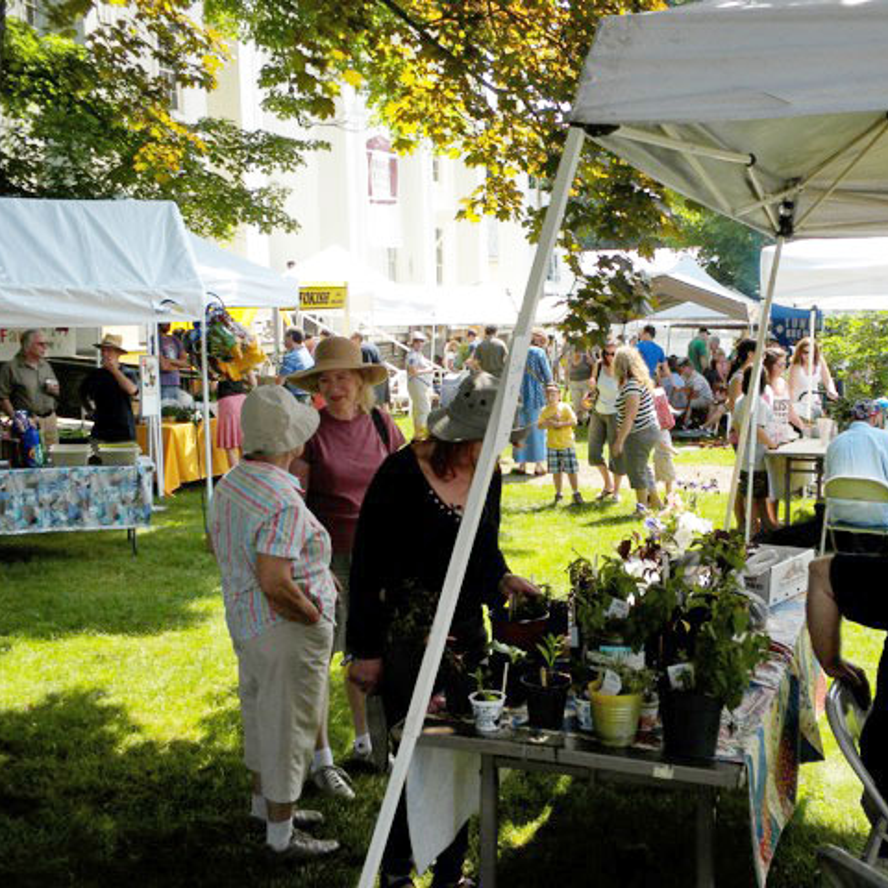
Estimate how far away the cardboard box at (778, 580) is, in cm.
406.2
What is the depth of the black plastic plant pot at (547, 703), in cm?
274.8
